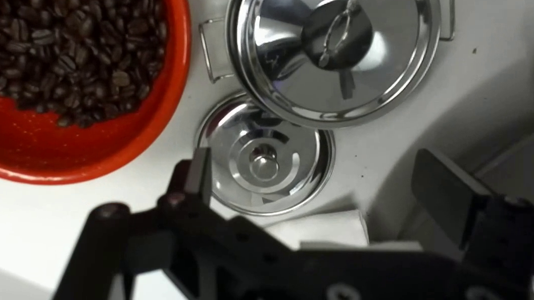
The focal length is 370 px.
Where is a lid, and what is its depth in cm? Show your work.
Pixel: (273, 155)
Opposite edges: (199, 133), (320, 188)
Span in the image = sqrt((320 - 199)^2 + (188 - 133)^2) = 133 px
Actual span ≈ 8.6 cm
Distance = focal length * actual span / span in the image = 370 * 8.6 / 133 = 23.9 cm
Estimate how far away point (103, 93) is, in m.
0.21
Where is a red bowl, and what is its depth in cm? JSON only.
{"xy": [10, 142], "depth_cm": 21.2}
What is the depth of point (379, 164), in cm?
24.0
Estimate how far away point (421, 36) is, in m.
0.18
